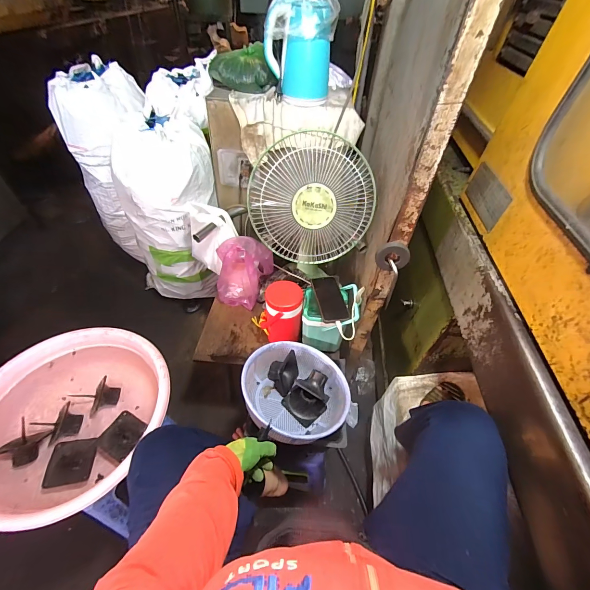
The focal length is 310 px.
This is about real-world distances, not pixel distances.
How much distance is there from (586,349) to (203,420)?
1.278 meters

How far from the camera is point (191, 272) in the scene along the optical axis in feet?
4.463

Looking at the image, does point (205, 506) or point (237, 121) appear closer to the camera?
point (205, 506)

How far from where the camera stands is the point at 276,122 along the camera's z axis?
40.53 inches

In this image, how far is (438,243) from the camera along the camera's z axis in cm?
89.0

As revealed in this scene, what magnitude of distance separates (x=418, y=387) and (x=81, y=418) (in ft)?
3.100

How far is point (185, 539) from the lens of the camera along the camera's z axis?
38.0cm

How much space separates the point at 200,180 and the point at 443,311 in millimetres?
927

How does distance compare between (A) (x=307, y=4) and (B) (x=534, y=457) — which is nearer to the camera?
(B) (x=534, y=457)

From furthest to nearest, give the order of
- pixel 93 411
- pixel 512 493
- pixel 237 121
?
pixel 237 121
pixel 93 411
pixel 512 493

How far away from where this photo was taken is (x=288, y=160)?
761 mm

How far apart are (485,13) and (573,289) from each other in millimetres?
396

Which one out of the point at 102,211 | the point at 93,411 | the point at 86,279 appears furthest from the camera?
the point at 86,279

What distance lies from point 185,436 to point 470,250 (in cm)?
72.5

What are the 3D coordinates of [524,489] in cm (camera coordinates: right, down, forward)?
(35.7, 30.2, 47.5)

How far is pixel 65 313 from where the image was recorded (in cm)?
162.4

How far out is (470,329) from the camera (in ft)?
2.190

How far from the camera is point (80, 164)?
137.1 cm

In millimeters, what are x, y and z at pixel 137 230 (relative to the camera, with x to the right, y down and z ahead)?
(-623, -257, 1213)

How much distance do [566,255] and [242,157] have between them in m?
0.998

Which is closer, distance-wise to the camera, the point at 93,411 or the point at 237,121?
the point at 93,411

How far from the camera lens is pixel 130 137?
3.245ft

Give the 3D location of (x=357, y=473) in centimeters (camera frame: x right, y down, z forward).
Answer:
(23.1, 66.2, 113.5)
